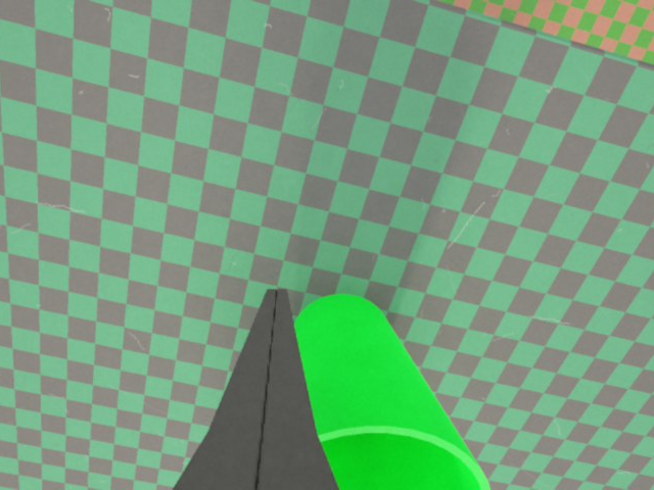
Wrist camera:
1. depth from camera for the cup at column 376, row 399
13.8 cm
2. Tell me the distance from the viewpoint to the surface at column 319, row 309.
21.9 cm
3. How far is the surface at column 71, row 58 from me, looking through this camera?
17.5 cm
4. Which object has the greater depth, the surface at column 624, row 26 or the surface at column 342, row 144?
The surface at column 624, row 26
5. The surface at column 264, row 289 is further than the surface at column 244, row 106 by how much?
4.0 cm
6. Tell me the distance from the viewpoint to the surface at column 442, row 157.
20.6 cm
